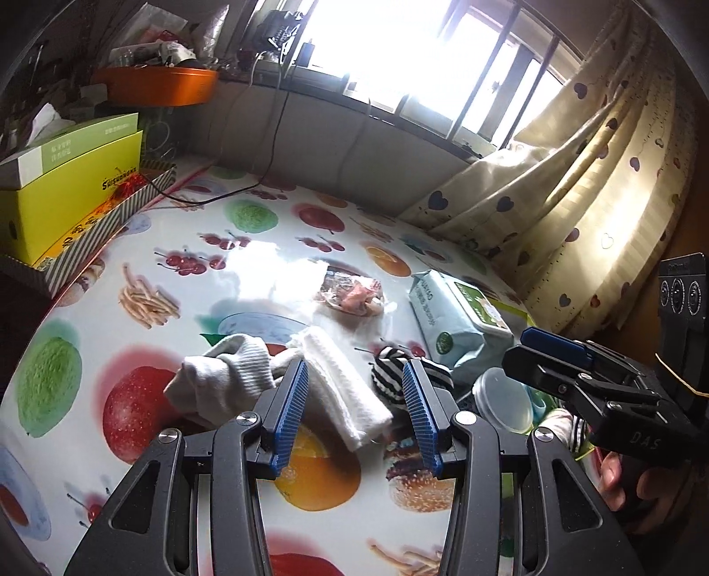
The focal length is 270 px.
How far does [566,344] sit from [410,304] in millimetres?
226

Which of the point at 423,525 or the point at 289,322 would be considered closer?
the point at 423,525

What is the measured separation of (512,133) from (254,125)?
2.068ft

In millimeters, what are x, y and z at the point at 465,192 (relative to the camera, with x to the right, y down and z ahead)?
(266, -247, 572)

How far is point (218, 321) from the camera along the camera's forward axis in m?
0.225

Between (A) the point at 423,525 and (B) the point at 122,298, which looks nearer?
(A) the point at 423,525

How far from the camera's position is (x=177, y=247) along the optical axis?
266 millimetres

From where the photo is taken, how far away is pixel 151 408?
14.3 cm

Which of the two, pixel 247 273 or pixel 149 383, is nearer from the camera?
pixel 149 383

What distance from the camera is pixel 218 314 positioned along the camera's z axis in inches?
9.06

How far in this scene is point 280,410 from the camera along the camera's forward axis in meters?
0.083

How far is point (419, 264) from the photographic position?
47.1 cm

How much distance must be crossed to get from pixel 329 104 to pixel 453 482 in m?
0.671

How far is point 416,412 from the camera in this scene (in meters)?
0.092

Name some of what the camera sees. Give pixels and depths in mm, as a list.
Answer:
- folded white cloth (342,391): 198 mm
- grey-white sock (221,382): 142 mm
- fruit-print oilcloth (266,266): 308 mm

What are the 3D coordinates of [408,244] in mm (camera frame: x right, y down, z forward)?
(111, -105, 521)

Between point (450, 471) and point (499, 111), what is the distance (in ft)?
2.783

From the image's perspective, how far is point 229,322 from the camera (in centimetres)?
22.9
